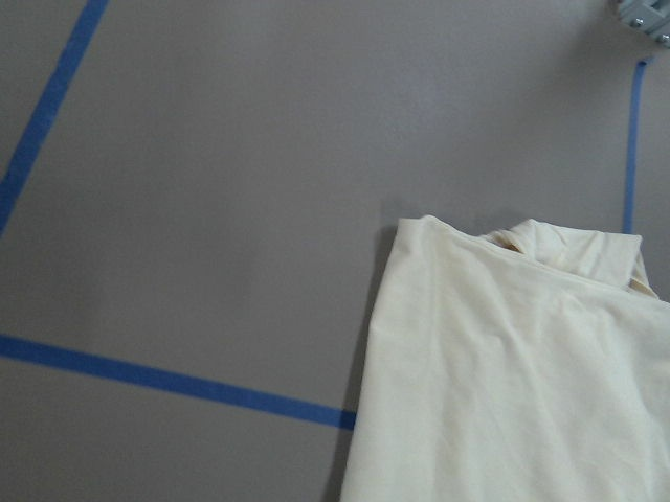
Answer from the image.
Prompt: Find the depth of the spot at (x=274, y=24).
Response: Approximately 0.302 m.

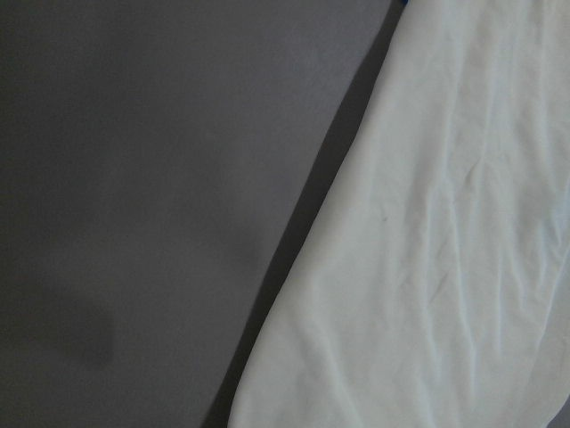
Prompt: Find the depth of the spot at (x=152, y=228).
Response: Approximately 0.193 m.

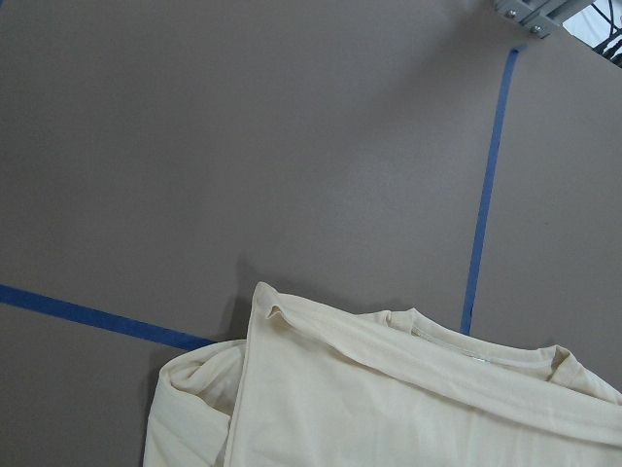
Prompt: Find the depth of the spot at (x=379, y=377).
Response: Approximately 0.335 m.

